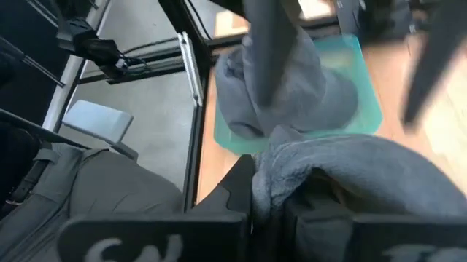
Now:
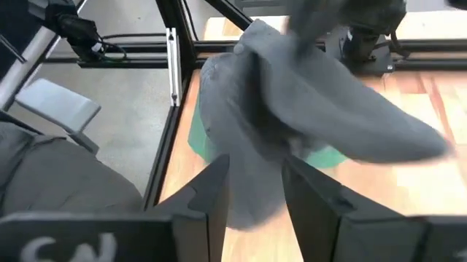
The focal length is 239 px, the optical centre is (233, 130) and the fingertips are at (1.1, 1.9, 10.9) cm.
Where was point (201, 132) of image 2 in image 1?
[225, 127]
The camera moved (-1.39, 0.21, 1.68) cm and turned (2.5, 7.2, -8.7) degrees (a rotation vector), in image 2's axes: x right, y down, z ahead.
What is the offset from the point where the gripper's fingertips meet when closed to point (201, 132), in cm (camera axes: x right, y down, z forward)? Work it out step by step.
In image 1: (225, 127)
Lens distortion: small
With the camera's turn undone = (225, 127) rotated by (-2.5, -7.2, 8.7) degrees = (195, 134)
Parallax in x = 195 − 201 = -6 px, too small to triangulate
Depth ≈ 36.7 cm
Right of the camera = (x − centre x) × depth ÷ focal length = (201 − 233) × 36.7 ÷ 239 = -4.9 cm
Down from the camera = (y − centre y) × depth ÷ focal length = (132 − 130) × 36.7 ÷ 239 = 0.3 cm
Offset = (right, down, depth) − fingertips = (-4.9, 0.3, 36.7) − (1.1, 1.9, 10.9) = (-6.0, -1.6, 25.8) cm
Between the fingers? no
